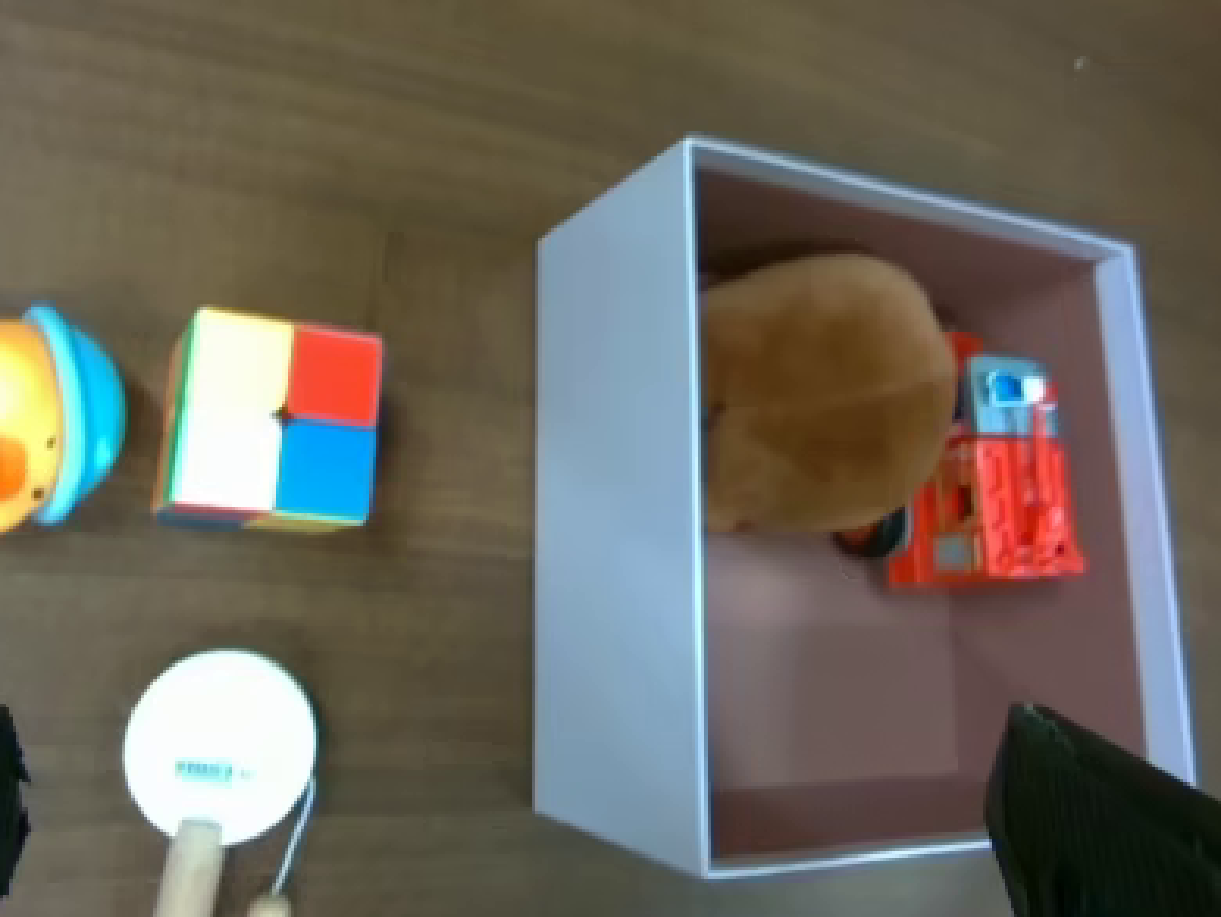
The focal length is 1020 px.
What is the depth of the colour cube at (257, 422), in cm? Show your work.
True size: about 5.1 cm
Edge pixels: (171, 412), (373, 437)
Size in pixels = sqrt((373 - 171)^2 + (437 - 412)^2) = 204 px
Depth = focal length * true size / size in pixels = 1020 * 5.1 / 204 = 25.5 cm
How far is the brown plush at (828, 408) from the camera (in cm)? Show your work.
True size: about 8.6 cm
Edge pixels: (828, 255), (828, 530)
Size in pixels = 530 - 255 = 275 px
Depth = focal length * true size / size in pixels = 1020 * 8.6 / 275 = 31.9 cm
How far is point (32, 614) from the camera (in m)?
0.272
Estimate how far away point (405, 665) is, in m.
0.312
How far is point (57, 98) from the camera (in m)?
0.300
